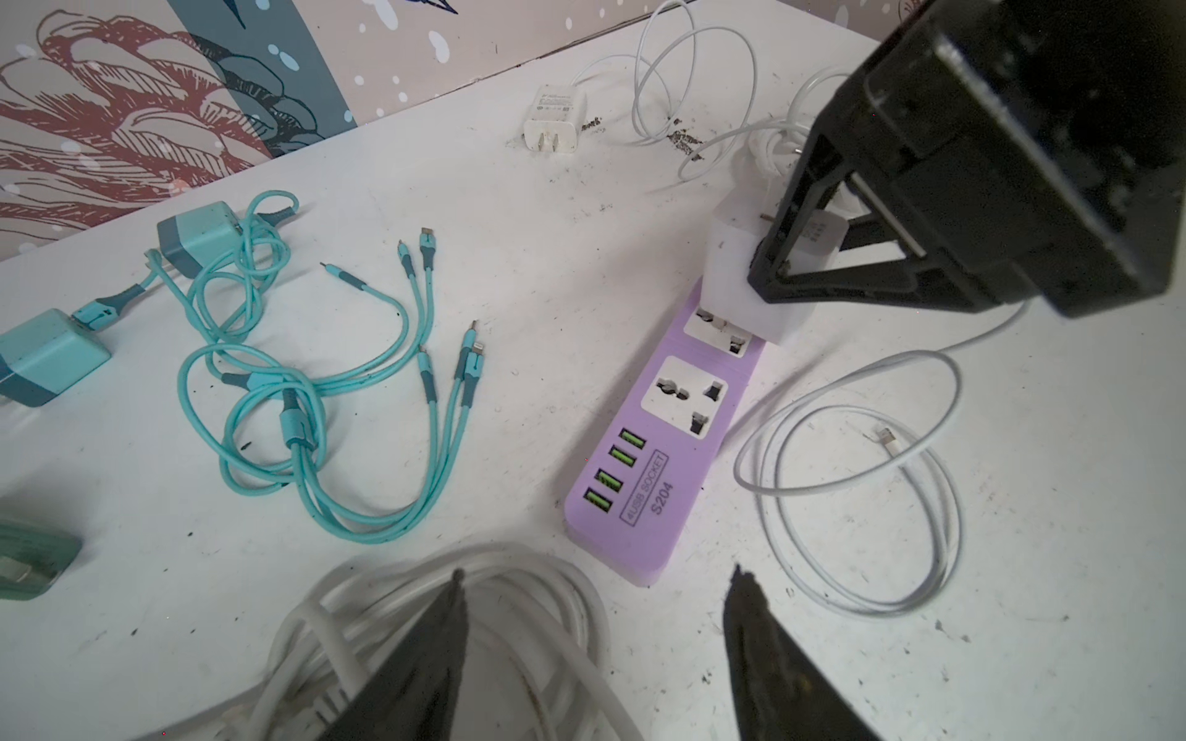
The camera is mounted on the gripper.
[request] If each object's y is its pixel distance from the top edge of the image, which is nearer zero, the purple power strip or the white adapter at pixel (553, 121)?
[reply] the white adapter
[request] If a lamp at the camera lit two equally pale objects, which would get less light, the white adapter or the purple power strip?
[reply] the white adapter
